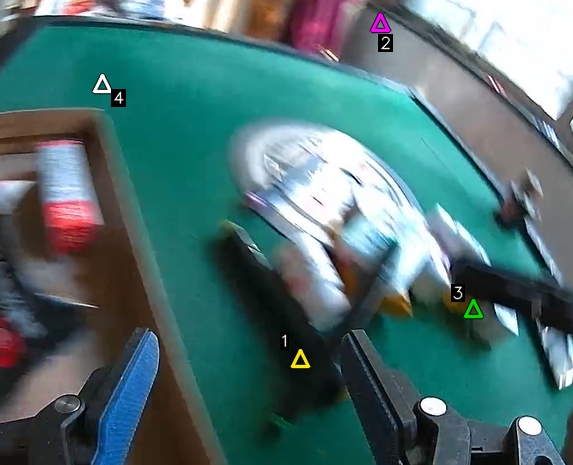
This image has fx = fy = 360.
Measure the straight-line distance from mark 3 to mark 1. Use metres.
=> ~0.181m
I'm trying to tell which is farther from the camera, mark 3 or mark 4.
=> Mark 4 is deeper.
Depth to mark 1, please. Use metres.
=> Approximately 0.220m.
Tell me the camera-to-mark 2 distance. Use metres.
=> Mark 2 sits about 1.791m away.
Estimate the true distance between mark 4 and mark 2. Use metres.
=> Roughly 1.954m.
